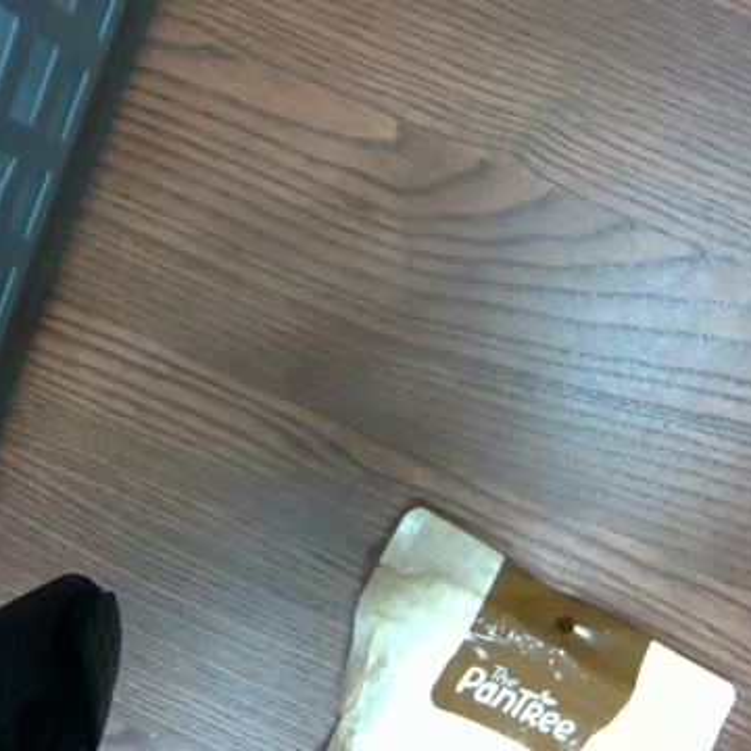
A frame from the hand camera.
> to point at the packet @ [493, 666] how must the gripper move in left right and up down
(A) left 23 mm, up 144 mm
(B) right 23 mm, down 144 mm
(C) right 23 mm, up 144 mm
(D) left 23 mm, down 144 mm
B
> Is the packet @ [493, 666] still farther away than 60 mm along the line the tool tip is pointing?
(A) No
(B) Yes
B
